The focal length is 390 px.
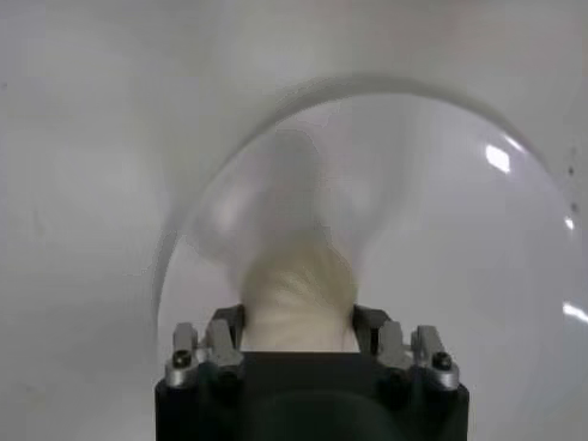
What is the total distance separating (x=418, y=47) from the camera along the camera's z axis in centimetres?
29.3

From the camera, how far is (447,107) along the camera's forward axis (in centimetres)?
27.5

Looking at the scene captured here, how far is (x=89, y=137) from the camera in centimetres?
25.4

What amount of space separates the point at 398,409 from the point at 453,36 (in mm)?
273

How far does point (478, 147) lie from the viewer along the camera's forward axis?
28.5 cm

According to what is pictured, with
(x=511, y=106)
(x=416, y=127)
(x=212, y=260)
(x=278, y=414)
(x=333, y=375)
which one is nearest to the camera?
(x=278, y=414)

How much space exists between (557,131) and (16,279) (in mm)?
406

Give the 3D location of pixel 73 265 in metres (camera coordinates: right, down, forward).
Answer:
(-0.144, 0.029, 0.250)

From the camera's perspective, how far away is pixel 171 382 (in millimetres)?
140

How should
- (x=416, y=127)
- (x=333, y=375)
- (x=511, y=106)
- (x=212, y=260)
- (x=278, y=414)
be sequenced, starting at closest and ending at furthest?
(x=278, y=414) → (x=333, y=375) → (x=212, y=260) → (x=416, y=127) → (x=511, y=106)

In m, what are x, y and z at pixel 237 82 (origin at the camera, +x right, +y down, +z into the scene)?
(-0.039, -0.096, 0.271)

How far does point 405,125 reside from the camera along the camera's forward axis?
0.275 metres

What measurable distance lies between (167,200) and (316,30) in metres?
0.160

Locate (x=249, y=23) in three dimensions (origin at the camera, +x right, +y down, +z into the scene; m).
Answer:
(-0.031, -0.138, 0.273)

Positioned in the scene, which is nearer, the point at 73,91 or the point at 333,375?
the point at 333,375

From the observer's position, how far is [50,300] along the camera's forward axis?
0.812ft

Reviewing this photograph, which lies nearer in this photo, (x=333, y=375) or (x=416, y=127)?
(x=333, y=375)

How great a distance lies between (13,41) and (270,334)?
0.823ft

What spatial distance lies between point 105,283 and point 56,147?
0.309 feet

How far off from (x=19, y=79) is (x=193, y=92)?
0.111 meters

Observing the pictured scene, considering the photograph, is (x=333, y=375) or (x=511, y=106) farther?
(x=511, y=106)

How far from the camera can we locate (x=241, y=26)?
10.70 inches

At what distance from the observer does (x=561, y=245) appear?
0.300 meters
